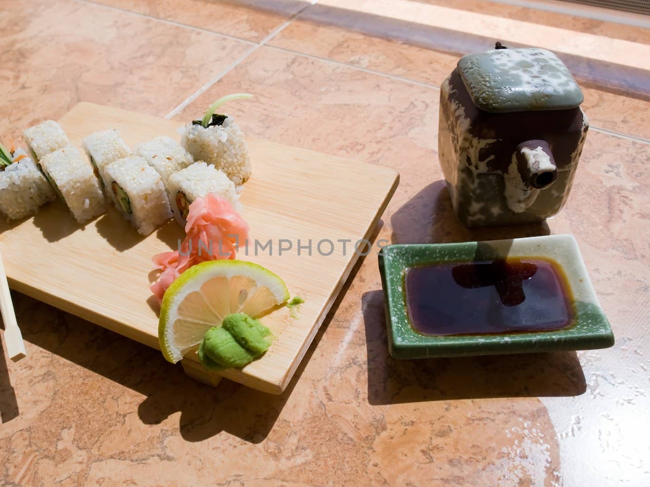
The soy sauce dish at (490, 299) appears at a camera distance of 0.409 m.
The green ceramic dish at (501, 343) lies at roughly 0.386 m from the camera.
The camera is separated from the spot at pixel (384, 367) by 0.421 m.
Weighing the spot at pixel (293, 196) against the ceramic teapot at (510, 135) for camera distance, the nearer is the ceramic teapot at (510, 135).
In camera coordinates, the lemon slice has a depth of 0.400 m.
